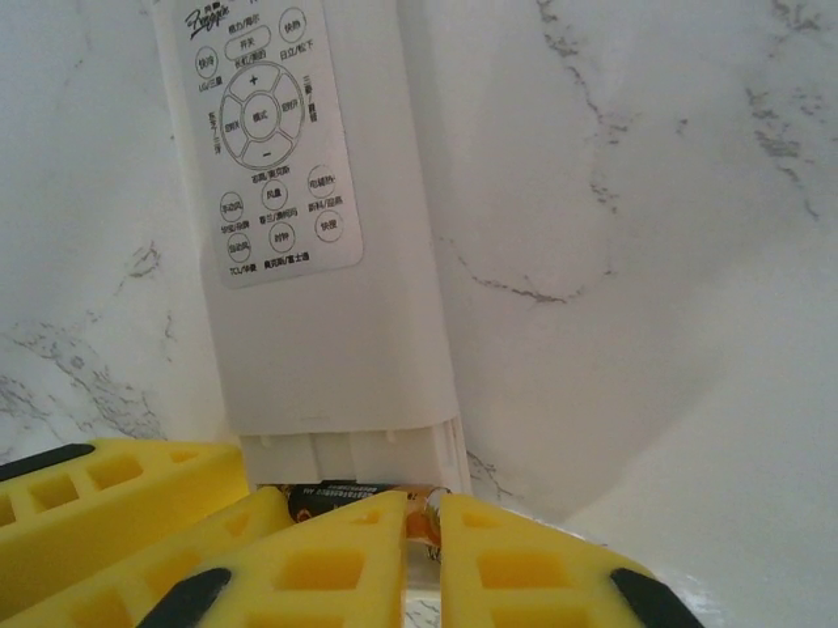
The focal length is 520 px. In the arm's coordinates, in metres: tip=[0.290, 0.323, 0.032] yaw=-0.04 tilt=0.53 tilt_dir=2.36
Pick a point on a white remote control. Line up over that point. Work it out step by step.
White remote control: pixel (290, 98)
Where the gripper would land: (448, 489)
Error right in the image ≈ -0.028 m
Error up in the image ≈ 0.077 m
Image right, in the arm's axes = (cos(yaw), sin(yaw)) = (cos(-0.04), sin(-0.04)) = (0.999, -0.040)
Image up, in the arm's axes = (-sin(yaw), cos(yaw)) = (0.040, 0.999)
Move = error right × image right + error up × image up = -0.028 × (0.999, -0.040) + 0.077 × (0.040, 0.999) = (-0.025, 0.078) m
Target = tip + move = (0.290, 0.323) + (-0.025, 0.078) = (0.265, 0.401) m
Distance to move = √((-0.025)² + 0.078²) = 0.082 m
Lined up to begin with (within 0.02 m)? 0.082 ≥ 0.02, so no
